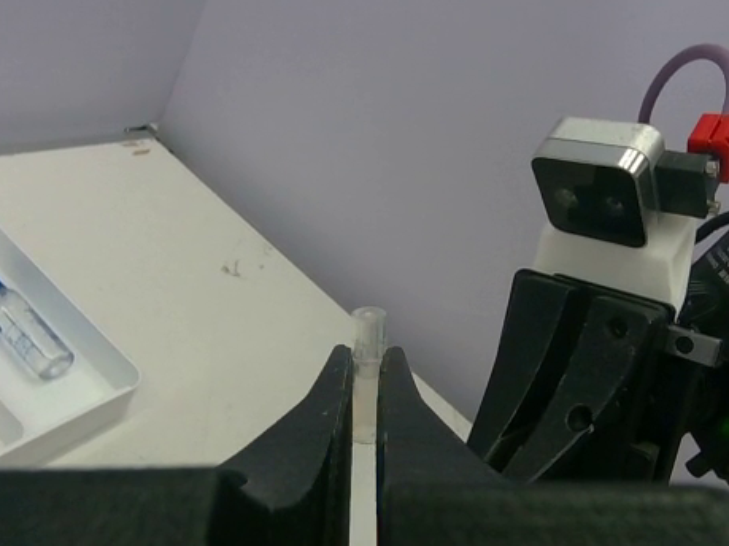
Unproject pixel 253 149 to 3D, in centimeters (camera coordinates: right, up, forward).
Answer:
(-15.5, 17.2, 88.4)

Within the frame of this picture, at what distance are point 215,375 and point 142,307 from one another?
0.107 meters

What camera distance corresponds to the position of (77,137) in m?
0.834

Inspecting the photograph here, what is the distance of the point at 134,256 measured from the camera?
70.1 centimetres

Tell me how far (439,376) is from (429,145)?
1.005 ft

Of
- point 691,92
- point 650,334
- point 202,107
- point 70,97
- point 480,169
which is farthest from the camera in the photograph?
point 202,107

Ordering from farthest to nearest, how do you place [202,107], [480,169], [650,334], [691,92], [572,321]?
[202,107] → [480,169] → [691,92] → [572,321] → [650,334]

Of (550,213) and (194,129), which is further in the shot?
(194,129)

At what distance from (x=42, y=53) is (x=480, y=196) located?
0.524 meters

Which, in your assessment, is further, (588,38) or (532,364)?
(588,38)

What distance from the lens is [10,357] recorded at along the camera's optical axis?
0.530 m

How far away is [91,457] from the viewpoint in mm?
502

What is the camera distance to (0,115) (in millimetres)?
728

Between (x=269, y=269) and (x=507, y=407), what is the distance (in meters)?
0.620

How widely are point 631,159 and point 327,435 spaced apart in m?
0.153

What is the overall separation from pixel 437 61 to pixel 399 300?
0.306 m

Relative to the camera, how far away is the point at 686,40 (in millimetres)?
598

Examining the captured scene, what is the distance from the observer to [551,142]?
22.0 centimetres

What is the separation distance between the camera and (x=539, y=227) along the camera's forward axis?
71.6cm

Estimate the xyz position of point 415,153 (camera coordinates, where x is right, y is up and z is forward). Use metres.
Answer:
(0.063, 0.148, 0.768)

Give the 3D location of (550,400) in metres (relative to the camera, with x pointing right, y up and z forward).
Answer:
(0.067, -0.046, 0.218)

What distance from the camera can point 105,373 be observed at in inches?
21.85

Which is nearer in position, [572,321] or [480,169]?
[572,321]
